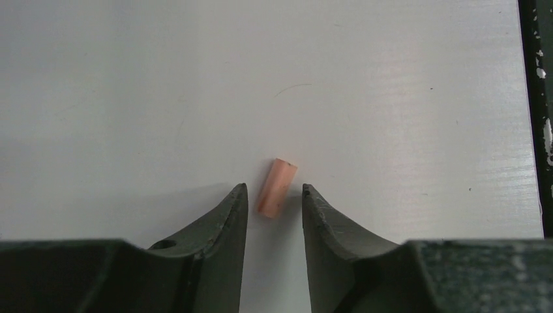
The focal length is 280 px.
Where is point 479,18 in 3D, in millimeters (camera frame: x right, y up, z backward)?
(113, 78, -156)

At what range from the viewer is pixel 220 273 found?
0.259 feet

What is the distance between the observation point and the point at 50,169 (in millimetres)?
161

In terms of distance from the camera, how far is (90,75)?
0.538ft

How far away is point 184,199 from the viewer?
0.514 feet

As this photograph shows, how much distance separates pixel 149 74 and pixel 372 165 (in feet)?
0.451

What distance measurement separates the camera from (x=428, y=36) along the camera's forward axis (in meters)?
0.156

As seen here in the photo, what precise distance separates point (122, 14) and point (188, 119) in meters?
0.076

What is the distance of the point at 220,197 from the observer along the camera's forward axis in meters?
0.156

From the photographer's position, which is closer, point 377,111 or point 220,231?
point 220,231

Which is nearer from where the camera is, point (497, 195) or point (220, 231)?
point (220, 231)

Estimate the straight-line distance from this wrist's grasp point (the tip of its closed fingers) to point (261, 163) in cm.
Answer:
1.7

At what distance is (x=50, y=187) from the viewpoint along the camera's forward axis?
0.161 m

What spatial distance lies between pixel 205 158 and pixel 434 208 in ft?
0.422

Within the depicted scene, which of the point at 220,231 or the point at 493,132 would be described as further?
the point at 493,132

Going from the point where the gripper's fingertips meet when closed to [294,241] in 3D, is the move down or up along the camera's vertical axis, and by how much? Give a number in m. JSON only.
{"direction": "down", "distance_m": 0.028}

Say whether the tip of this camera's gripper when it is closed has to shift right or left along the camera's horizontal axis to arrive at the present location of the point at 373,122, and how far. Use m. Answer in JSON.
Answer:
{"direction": "right", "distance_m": 0.055}

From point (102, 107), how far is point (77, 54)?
36 millimetres

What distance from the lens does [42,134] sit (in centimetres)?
16.3

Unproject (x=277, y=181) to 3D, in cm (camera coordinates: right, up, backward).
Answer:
(0.0, -1.3, -14.7)

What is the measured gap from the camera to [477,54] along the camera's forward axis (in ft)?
0.507

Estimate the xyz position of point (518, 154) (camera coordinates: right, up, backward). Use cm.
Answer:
(13.0, 0.1, -15.0)

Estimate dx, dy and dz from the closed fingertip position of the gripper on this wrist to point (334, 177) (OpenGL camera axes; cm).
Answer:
(3.3, 0.7, -0.4)

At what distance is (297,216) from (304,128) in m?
0.048

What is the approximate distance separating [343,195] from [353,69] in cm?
7.1
